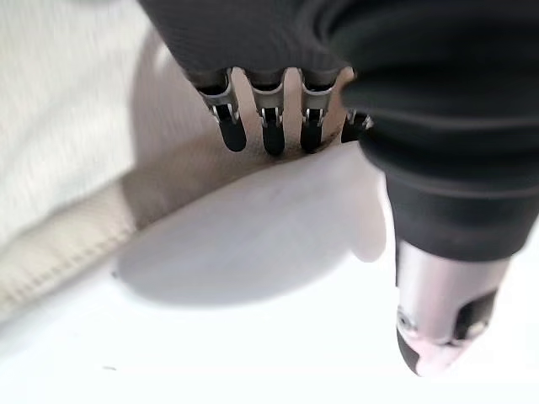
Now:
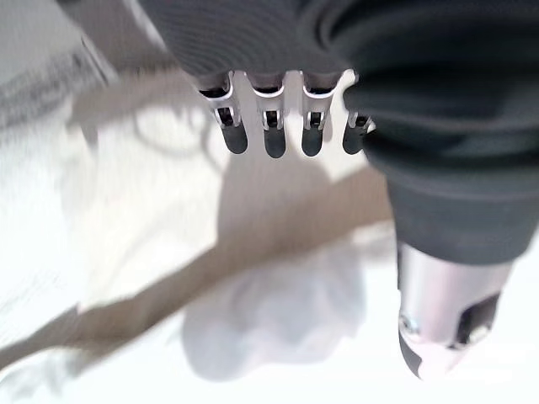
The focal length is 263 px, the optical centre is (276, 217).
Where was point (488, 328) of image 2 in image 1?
on the gripper
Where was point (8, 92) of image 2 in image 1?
out of view
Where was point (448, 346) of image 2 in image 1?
on the gripper
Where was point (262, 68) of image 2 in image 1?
on the gripper
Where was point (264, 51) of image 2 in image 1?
on the gripper
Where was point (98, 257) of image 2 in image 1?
out of view
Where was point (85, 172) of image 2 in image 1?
out of view
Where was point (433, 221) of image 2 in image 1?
on the gripper
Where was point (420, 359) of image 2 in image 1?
on the gripper
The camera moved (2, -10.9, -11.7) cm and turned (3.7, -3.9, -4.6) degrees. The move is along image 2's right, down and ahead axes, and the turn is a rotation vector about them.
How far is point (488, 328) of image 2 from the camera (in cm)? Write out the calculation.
Same point in image 1: it moves with the camera, so can't triangulate
Estimated depth ~ 7.8 cm
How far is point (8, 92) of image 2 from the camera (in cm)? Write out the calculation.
Same point in image 1: out of view, so can't triangulate
Estimated depth ~ 36.3 cm
